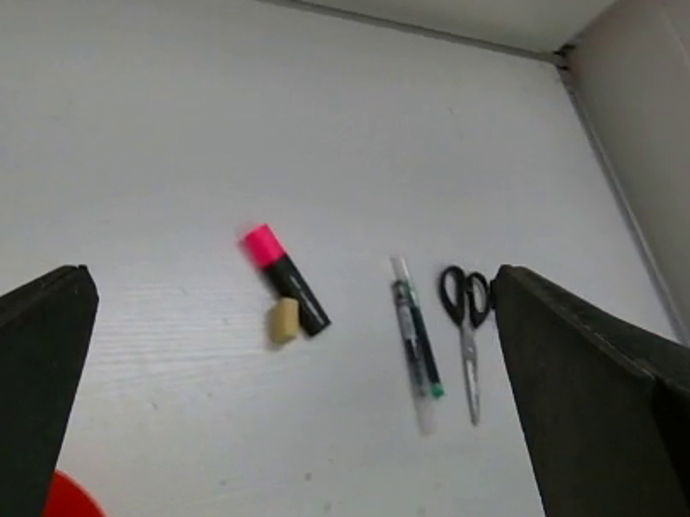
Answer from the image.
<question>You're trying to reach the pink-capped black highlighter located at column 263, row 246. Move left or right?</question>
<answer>left</answer>
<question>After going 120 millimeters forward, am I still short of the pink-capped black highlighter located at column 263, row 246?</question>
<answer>yes</answer>
